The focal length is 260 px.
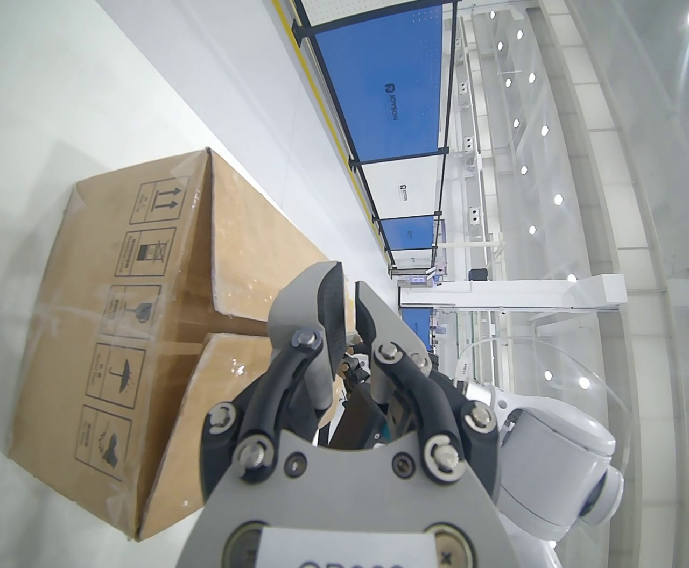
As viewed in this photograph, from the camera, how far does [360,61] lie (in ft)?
6.382

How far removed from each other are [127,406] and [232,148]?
1406 mm

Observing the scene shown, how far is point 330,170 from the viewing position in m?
2.480

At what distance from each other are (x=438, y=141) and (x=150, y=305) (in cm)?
305.6

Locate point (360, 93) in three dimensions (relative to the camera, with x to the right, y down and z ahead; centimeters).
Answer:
(6.9, -167.6, 220.6)

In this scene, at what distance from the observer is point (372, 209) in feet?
13.170

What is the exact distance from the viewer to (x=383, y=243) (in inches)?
198.02

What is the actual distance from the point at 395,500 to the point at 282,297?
0.077m

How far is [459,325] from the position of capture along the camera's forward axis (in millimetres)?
7151

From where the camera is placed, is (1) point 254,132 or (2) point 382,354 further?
(1) point 254,132

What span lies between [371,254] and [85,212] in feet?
13.675

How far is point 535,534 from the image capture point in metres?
0.184

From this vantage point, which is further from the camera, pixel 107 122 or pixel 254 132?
pixel 254 132

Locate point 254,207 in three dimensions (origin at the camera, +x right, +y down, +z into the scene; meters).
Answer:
(-0.082, -0.064, 0.215)

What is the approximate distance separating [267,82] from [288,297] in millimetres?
1910

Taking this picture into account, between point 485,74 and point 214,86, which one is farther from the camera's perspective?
point 485,74

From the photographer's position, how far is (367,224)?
13.064ft

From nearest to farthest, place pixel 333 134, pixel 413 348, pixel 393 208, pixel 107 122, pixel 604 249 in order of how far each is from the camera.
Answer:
pixel 413 348 → pixel 107 122 → pixel 333 134 → pixel 393 208 → pixel 604 249

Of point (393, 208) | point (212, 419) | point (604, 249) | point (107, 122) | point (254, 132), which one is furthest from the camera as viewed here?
point (604, 249)

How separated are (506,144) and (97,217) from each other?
8.005 m

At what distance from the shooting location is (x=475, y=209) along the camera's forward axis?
242.29 inches

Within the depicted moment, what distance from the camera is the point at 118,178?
0.191 metres

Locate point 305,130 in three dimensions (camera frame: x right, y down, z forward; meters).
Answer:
(-0.369, -1.200, 1.976)
